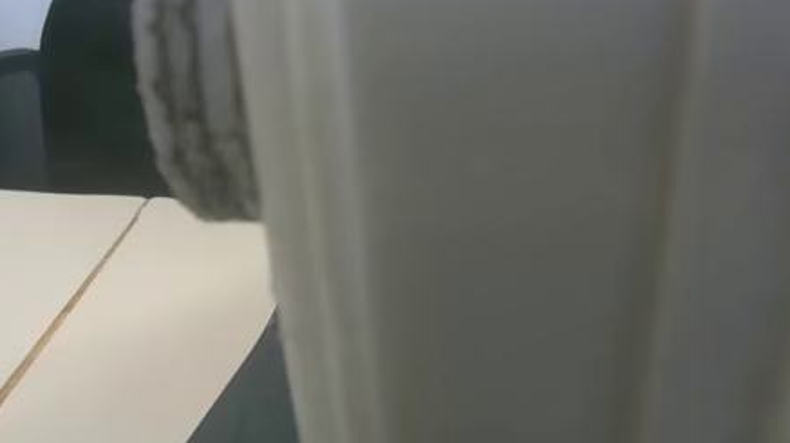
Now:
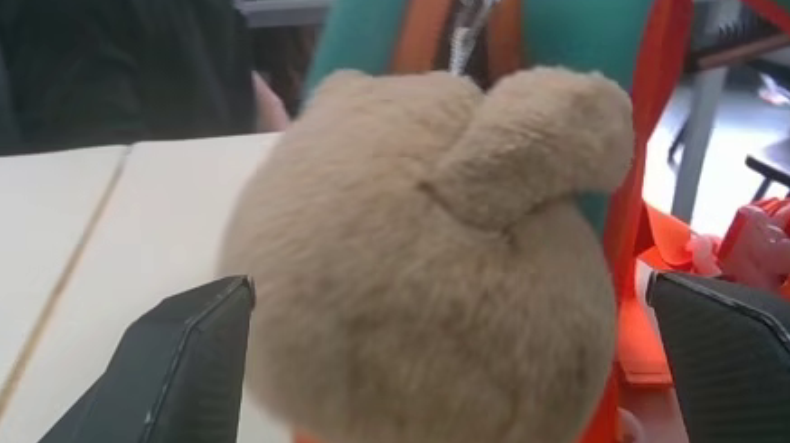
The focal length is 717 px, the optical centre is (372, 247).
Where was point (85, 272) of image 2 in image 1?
[95, 297]
